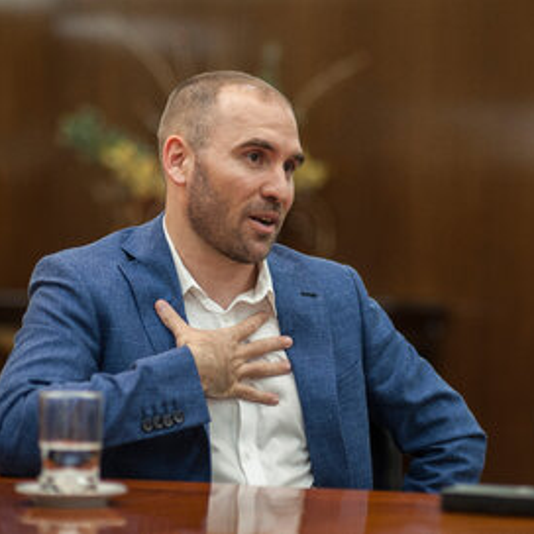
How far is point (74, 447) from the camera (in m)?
3.67
